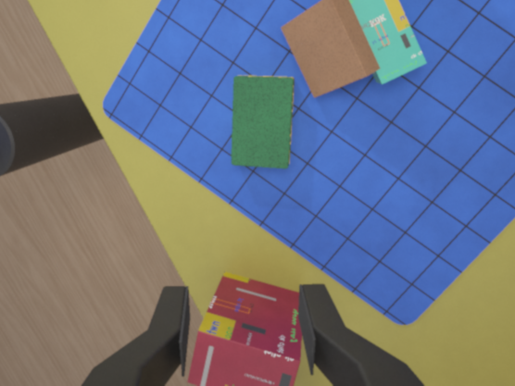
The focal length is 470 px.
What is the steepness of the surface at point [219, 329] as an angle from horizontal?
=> Approximately 90°.
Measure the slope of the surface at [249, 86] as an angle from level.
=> Approximately 0°.
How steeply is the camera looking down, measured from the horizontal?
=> Approximately 73°.
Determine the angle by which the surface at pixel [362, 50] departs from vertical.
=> Approximately 44°.
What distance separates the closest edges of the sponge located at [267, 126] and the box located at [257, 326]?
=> Approximately 0.140m.
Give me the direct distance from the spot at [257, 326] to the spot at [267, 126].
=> Approximately 0.204m.
